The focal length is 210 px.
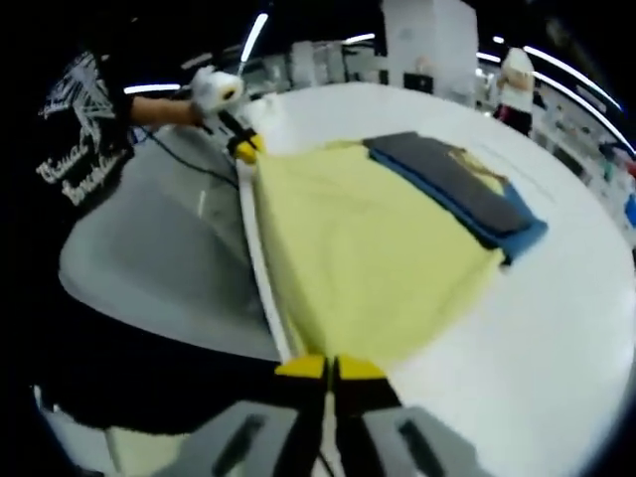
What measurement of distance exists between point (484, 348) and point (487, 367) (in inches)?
0.67

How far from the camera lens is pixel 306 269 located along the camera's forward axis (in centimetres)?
16.5

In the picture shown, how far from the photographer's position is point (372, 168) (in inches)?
11.36

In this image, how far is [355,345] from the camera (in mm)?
129

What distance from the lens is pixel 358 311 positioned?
14.6 centimetres

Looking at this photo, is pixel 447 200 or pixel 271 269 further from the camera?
pixel 447 200

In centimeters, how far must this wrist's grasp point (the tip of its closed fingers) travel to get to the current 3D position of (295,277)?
6.1

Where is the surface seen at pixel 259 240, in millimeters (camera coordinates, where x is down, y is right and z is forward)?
(-19, -75, 225)

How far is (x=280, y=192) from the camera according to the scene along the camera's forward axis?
23.5 centimetres

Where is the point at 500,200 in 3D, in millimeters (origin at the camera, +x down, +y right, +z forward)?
(-84, 252, 216)

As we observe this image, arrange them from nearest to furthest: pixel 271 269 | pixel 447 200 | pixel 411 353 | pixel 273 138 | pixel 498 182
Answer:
pixel 411 353 → pixel 271 269 → pixel 447 200 → pixel 498 182 → pixel 273 138

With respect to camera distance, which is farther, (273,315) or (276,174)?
(276,174)

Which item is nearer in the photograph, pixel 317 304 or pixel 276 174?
pixel 317 304

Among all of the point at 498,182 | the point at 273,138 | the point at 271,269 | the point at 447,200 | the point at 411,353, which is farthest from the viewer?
the point at 273,138

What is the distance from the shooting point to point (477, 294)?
0.473 ft

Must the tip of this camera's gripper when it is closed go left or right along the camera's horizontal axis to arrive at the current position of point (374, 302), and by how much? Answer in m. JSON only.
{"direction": "right", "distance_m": 0.024}

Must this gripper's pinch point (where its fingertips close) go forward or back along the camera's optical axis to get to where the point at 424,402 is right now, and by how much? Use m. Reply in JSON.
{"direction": "back", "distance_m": 0.019}

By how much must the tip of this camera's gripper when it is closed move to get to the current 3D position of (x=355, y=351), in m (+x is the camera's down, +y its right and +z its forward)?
(0.006, 0.008, -0.002)

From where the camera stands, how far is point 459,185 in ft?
0.781

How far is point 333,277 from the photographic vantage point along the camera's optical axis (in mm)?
165

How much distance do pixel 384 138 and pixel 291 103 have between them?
73.9 cm

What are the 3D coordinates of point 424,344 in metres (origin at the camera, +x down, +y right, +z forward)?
(0.063, 0.071, 0.130)

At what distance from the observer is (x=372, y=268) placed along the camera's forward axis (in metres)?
0.172

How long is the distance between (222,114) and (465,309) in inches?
16.27

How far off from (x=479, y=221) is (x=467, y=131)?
1.560ft

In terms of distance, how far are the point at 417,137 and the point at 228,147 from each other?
371 mm

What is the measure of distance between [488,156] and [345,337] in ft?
1.614
